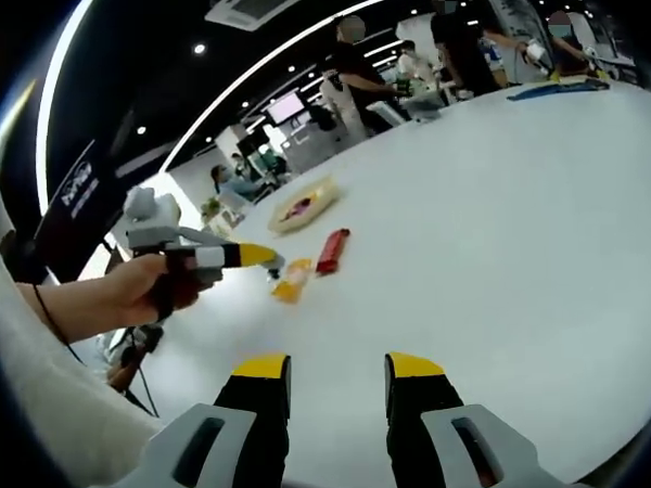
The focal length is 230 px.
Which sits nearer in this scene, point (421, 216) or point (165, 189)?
point (421, 216)

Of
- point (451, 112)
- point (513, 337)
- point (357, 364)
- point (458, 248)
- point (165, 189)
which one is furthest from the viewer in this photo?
point (165, 189)

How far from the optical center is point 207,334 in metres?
0.361

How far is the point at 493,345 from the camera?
112 millimetres

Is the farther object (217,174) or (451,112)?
(217,174)

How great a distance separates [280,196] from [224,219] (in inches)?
120.93

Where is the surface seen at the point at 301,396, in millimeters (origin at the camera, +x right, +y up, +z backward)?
(-23, -132, -168)

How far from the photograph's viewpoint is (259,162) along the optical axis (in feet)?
12.430

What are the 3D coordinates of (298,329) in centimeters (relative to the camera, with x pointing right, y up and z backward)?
(-3.0, -9.5, -24.4)

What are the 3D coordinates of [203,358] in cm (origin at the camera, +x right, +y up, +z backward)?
(-20.2, -18.4, -30.3)

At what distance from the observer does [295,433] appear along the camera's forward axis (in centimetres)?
13.7

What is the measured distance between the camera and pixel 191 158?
4.675 metres

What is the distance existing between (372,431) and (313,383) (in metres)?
0.074

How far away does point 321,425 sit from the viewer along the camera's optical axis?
0.441 feet

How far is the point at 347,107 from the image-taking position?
2039mm

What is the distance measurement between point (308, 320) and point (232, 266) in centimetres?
10.4

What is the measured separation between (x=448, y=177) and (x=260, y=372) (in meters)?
0.363

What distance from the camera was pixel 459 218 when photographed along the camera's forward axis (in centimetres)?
23.3

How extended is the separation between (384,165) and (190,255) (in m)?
0.489

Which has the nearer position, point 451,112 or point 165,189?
point 451,112

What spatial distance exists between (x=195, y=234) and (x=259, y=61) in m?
4.207

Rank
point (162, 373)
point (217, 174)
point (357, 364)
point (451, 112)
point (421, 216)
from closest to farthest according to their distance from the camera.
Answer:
point (357, 364), point (421, 216), point (162, 373), point (451, 112), point (217, 174)

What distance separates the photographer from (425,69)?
259.1 centimetres
